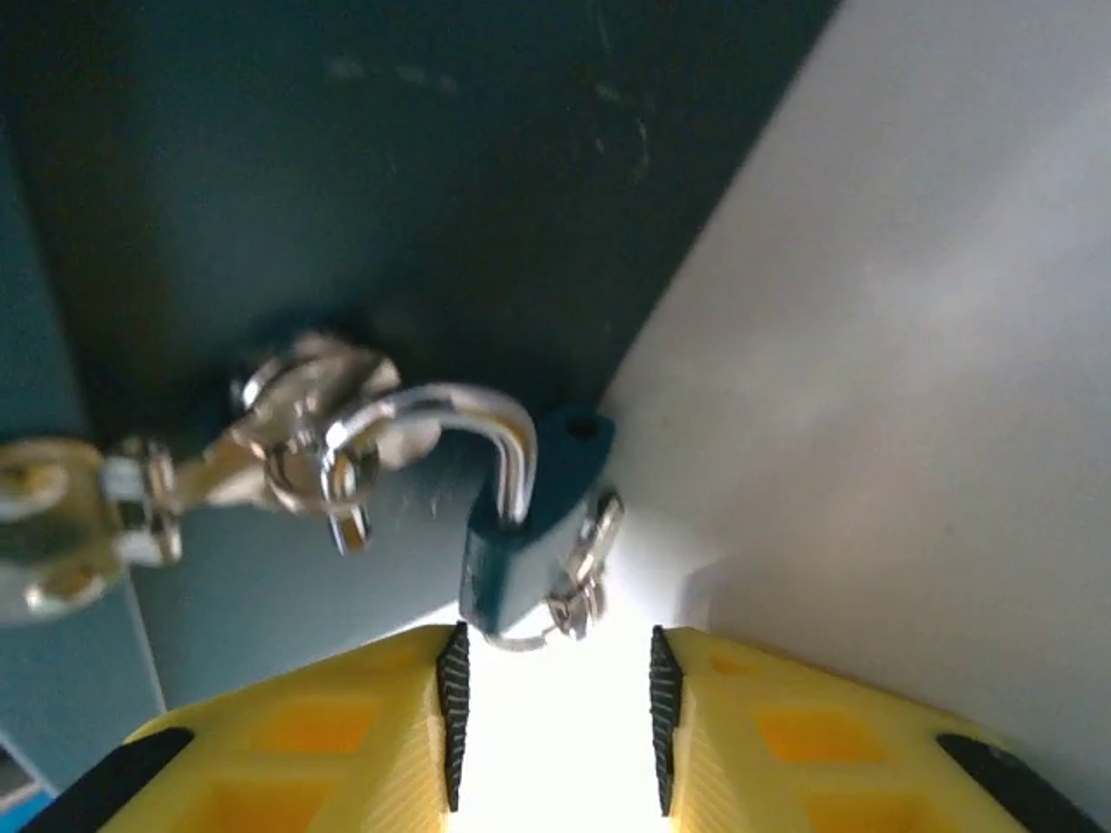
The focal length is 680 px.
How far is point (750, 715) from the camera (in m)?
0.07
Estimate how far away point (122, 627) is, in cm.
7.7
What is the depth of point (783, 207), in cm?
6.9
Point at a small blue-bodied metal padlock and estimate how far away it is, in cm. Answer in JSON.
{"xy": [514, 568], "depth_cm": 8.8}
